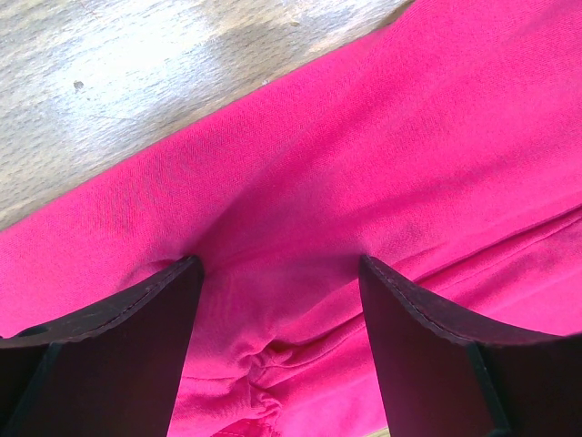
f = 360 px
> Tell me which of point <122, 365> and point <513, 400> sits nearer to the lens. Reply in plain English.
Point <513, 400> is nearer the lens.
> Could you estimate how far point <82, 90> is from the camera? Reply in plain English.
That's 11.7 cm.
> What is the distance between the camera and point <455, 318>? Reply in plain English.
It's roughly 8.2 cm from the lens.
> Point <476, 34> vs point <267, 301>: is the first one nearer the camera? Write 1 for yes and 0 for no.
1
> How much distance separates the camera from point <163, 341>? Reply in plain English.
Point <163, 341> sits about 10.8 cm away.
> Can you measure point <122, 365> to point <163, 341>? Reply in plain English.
About 2.6 cm.
